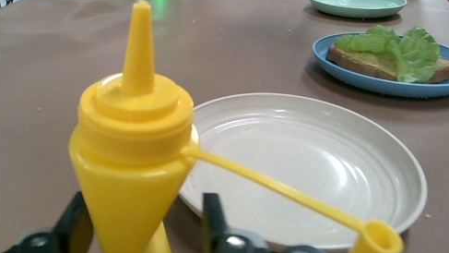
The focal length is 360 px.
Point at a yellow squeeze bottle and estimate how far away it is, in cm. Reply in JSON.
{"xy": [132, 132], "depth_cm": 10.3}
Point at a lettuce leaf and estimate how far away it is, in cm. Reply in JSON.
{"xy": [415, 51], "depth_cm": 45.8}
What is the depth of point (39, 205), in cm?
27.1
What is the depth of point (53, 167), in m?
0.31
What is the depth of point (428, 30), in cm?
65.6
